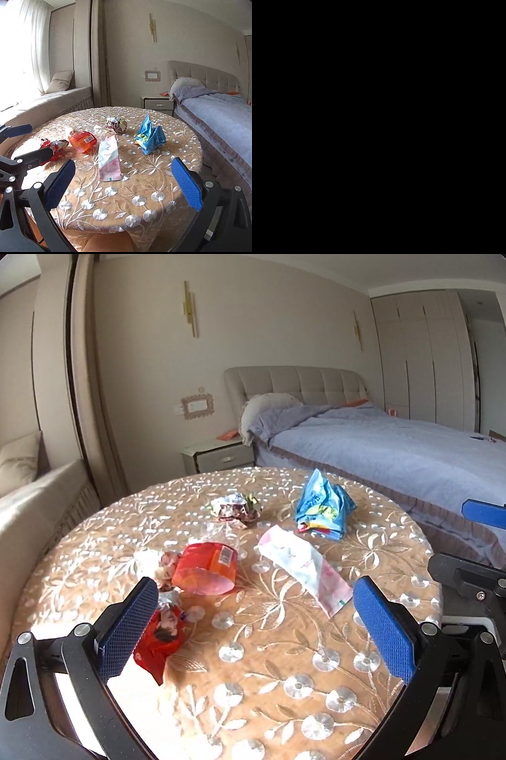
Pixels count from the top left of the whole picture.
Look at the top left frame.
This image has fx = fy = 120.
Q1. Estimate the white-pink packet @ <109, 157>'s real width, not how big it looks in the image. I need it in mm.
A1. 46 millimeters

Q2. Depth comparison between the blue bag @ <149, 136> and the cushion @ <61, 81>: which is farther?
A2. the cushion

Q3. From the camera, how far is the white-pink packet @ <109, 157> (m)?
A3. 0.259 meters

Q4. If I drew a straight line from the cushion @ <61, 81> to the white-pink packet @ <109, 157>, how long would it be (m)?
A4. 1.536 meters

